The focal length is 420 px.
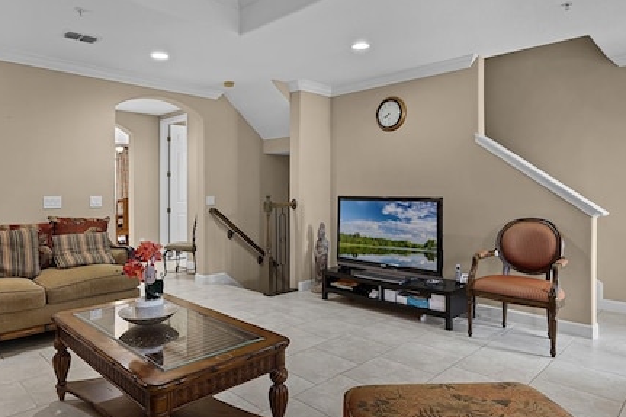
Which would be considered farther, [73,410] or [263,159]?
[263,159]

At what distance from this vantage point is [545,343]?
3.62 m

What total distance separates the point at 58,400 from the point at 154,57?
125 inches

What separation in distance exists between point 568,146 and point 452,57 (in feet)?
5.31

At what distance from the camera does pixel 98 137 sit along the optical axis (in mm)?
4506

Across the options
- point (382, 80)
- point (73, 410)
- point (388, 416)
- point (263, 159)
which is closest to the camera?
point (388, 416)

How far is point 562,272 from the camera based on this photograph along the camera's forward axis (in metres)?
3.93

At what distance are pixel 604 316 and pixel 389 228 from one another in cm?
223

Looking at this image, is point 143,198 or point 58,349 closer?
point 58,349

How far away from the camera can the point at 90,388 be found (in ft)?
7.74

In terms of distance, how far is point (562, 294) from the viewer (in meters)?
3.51

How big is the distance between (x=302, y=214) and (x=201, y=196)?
148 cm

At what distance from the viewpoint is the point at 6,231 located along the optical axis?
11.1ft

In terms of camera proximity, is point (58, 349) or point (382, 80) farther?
point (382, 80)

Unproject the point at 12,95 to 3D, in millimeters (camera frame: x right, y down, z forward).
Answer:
(-2950, -1111, 3859)

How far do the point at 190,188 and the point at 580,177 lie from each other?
470cm

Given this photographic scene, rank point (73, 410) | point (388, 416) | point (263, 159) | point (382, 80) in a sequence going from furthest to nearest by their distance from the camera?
1. point (263, 159)
2. point (382, 80)
3. point (73, 410)
4. point (388, 416)

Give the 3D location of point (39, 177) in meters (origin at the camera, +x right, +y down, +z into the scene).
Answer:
(-2.79, -0.31, 4.08)

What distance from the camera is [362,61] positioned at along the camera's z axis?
4.37 m

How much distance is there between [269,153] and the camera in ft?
20.8

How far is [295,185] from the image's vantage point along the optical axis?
5.24 meters

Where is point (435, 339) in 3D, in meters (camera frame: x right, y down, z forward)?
(1.01, 1.09, 3.67)

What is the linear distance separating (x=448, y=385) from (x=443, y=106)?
3.43 m
